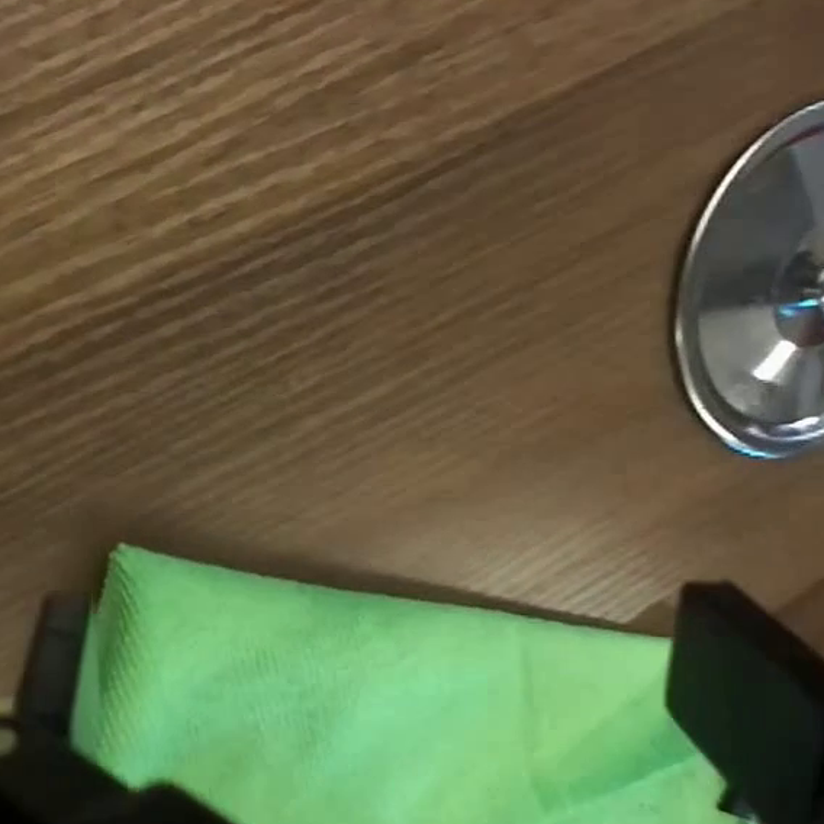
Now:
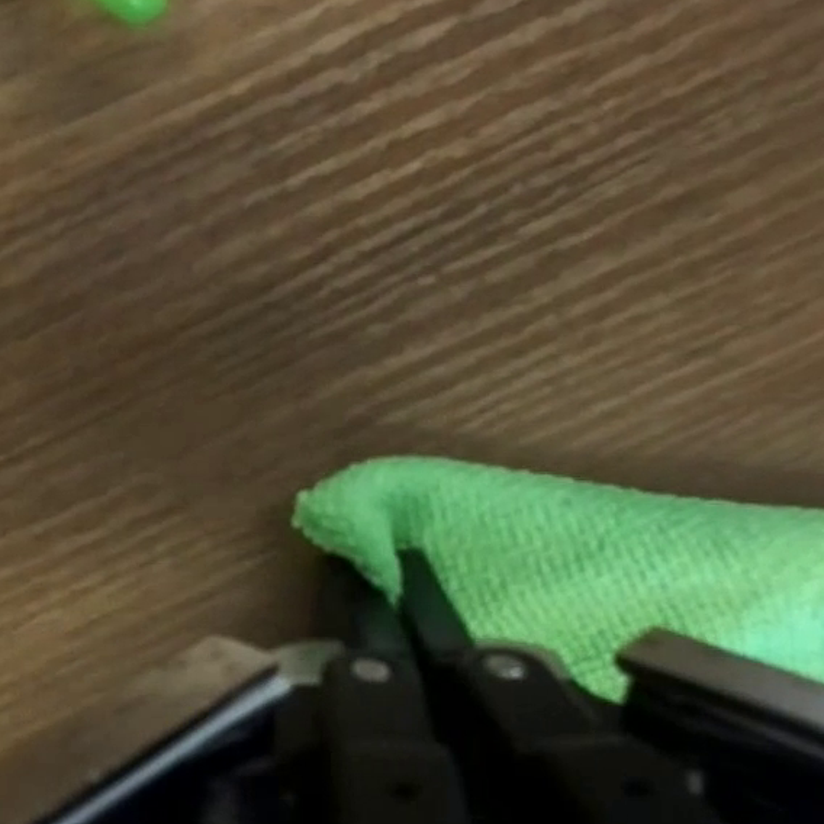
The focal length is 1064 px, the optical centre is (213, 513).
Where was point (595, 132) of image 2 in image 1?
[215, 387]
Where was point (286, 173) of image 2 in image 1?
[13, 417]
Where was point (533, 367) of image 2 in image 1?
[183, 532]
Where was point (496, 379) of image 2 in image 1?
[160, 541]
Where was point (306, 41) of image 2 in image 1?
[24, 336]
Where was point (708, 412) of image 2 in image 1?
[298, 554]
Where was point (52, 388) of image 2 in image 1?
out of view
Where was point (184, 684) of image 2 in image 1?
moved
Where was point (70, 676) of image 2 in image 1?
out of view
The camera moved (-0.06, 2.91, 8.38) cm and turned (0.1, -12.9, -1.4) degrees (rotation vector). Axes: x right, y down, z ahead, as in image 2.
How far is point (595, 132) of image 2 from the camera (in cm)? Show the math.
Same point in image 1: (215, 387)
Lens distortion: small
With the camera's turn undone = (215, 387) rotated by (-0.1, 12.9, 1.4) degrees = (462, 389)
Disparity in y = 389 − 132 = 257 px
Pixels from centre = 389 − 513 = -124 px
Depth = (focal length × move down − pixels from centre × move ahead) ÷ disparity = (1064 × 2.91 − (-124) × 8.38) ÷ 257 = (3096.24 − (-1039.12)) ÷ 257 = 4135.36 ÷ 257 = 16.1 cm
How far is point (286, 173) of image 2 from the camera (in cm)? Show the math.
Same point in image 1: (13, 417)
Lens distortion: small
With the camera's turn undone = (13, 417) rotated by (-0.1, 12.9, 1.4) degrees = (257, 419)
Disparity in y = 419 − 173 = 246 px
Pixels from centre = 419 − 513 = -94 px
Depth = (focal length × move down − pixels from centre × move ahead) ÷ disparity = (1064 × 2.91 − (-94) × 8.38) ÷ 246 = (3096.24 − (-787.72)) ÷ 246 = 3883.96 ÷ 246 = 15.8 cm
